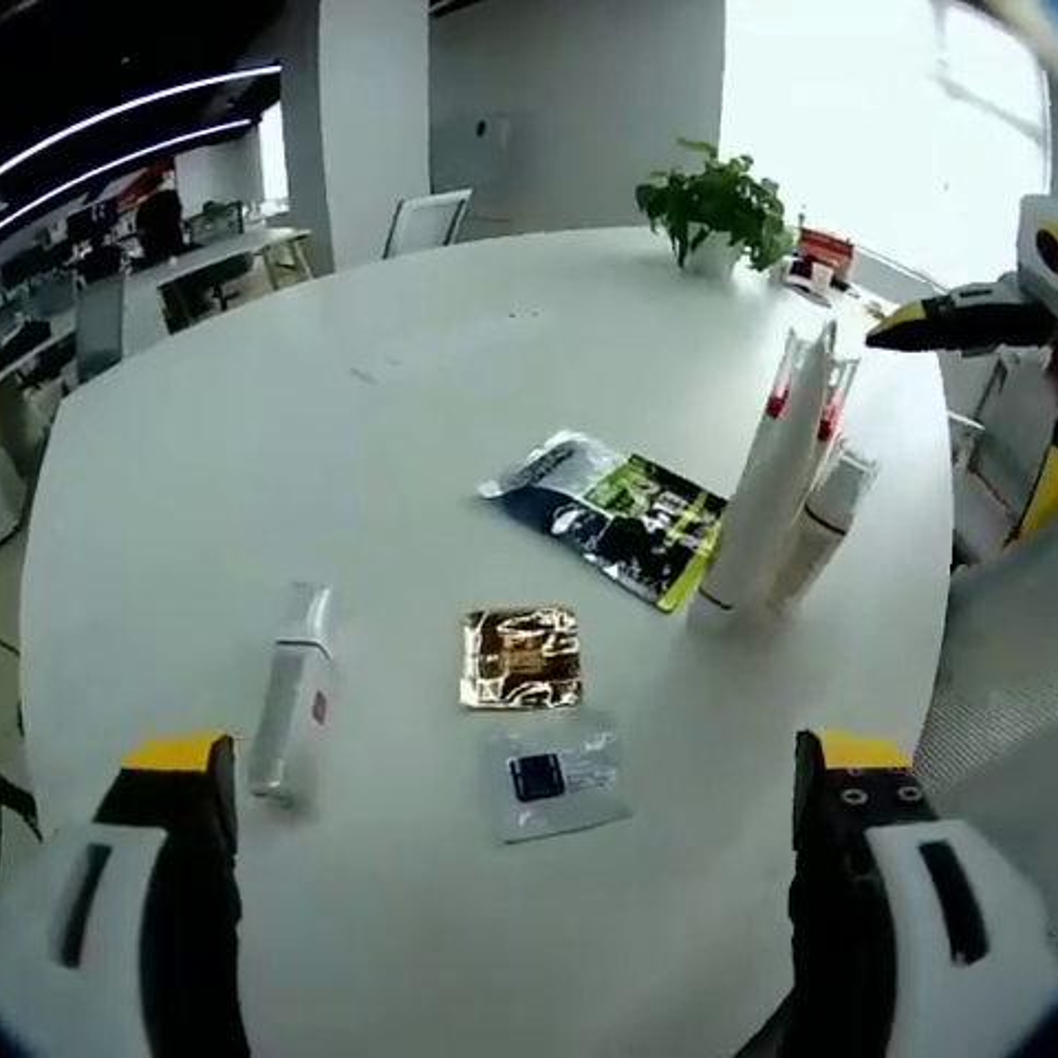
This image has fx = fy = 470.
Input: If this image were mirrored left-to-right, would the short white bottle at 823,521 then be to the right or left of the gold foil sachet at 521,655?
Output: left
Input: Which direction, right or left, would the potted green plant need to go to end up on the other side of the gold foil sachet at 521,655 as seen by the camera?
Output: left
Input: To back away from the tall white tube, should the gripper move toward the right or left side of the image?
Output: left
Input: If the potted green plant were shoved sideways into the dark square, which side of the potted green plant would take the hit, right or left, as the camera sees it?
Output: left
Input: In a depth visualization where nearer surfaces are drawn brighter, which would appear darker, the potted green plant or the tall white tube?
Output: the potted green plant
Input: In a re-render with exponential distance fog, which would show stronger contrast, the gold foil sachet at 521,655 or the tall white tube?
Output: the tall white tube
